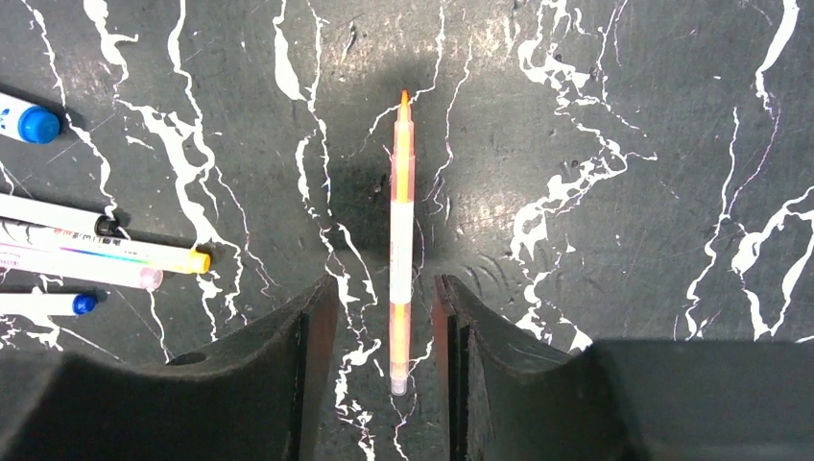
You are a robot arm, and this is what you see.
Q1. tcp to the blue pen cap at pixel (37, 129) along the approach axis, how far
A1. Ignoring sideways offset, the blue pen cap at pixel (37, 129) is ahead of the fingertips along the gripper's pointing direction by 5.6 cm.

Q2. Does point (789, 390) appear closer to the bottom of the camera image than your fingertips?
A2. Yes.

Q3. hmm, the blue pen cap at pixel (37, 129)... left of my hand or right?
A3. Relative to my fingers, the blue pen cap at pixel (37, 129) is on my left.

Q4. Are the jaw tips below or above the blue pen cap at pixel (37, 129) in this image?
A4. In the image, the jaw tips are below the blue pen cap at pixel (37, 129).

